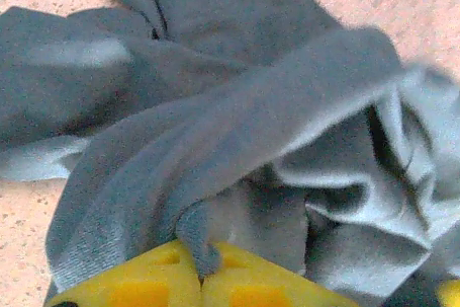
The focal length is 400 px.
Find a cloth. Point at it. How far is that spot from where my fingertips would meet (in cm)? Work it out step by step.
Where the fingertips would meet: pixel (201, 263), depth ≈ 9.3 cm
Cloth: pixel (212, 109), depth ≈ 10.6 cm
Ahead = object depth − fingertip depth = 10.6 − 9.3 = 1.3 cm
Right of the fingertips ≈ 0.3 cm
Down from the fingertips ≈ -3.7 cm
Total distance = √(ahead² + right² + down²) = √(1.3² + 0.3² + (-3.7)²) = 3.9 cm
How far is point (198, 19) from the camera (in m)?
0.251
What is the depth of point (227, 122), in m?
0.103
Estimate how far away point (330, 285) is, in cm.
16.6
